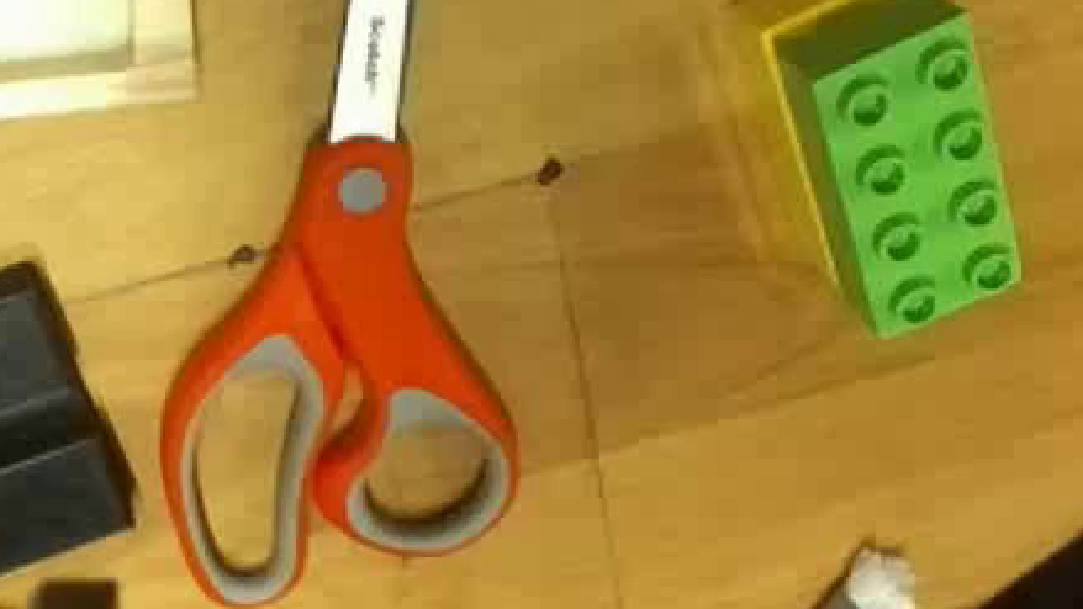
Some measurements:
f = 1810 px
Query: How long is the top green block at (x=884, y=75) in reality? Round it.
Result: 7 cm
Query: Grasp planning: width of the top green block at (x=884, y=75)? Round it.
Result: 4 cm
